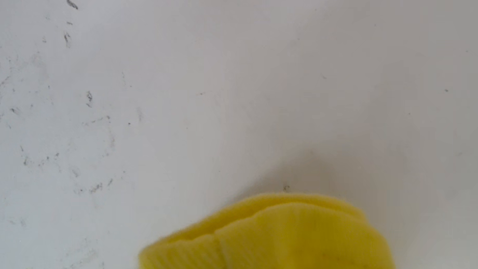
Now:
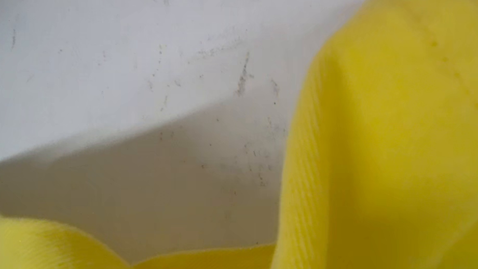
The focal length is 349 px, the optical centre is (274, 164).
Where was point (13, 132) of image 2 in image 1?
out of view
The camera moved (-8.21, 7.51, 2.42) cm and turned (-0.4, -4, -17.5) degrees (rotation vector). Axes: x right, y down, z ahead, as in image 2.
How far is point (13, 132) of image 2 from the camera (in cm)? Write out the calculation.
Same point in image 1: out of view, so can't triangulate
Depth ≈ 21.5 cm
